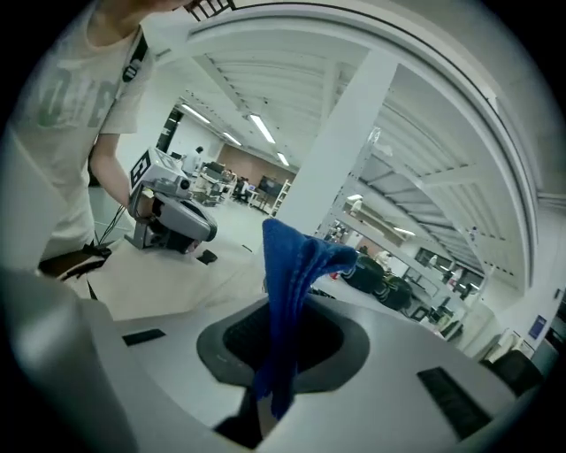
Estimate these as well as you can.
the point at 279,292 depth (from camera): 81 mm.
the point at 404,195–the cloth at 291,265 distance: 1254 mm.
measured depth of the cloth at 291,265: 86 mm.
range to the point at 275,321: 77 mm.
the point at 363,264 distance from lens: 894 mm.
closer: the point at 312,207 or the point at 187,269: The point at 187,269.
